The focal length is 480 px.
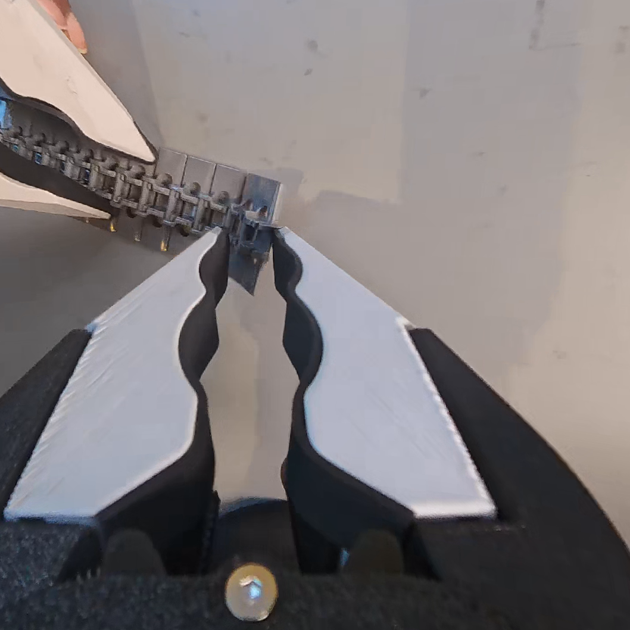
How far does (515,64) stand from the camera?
0.475 ft

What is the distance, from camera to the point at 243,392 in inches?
7.48

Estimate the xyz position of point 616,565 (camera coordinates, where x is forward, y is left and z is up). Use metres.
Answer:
(0.065, -0.035, -0.030)

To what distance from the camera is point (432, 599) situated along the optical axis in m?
0.055

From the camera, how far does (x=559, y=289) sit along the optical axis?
0.517ft

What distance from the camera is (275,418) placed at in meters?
0.190

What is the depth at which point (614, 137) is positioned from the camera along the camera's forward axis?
145mm

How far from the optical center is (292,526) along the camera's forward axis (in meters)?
0.185

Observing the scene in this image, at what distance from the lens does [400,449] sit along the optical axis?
75mm

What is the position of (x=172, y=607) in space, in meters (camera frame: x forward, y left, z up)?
(0.051, 0.016, -0.030)

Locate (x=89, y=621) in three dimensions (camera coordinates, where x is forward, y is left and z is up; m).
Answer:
(0.049, 0.024, -0.031)

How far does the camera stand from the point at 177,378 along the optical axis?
8.2 cm
